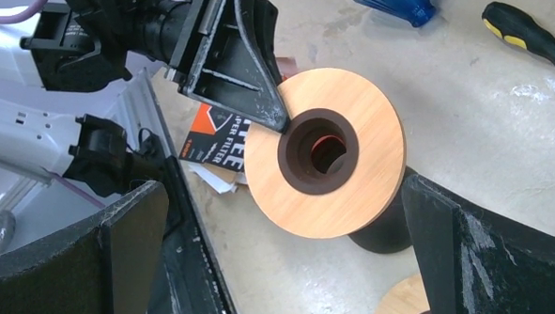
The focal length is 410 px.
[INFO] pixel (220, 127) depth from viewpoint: 526 mm.
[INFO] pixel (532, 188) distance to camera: 337 mm.
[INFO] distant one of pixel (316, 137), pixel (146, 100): Pixel (146, 100).
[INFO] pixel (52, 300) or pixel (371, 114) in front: Pixel (52, 300).
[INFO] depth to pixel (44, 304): 75 mm.
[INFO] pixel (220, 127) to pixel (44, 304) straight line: 457 mm.
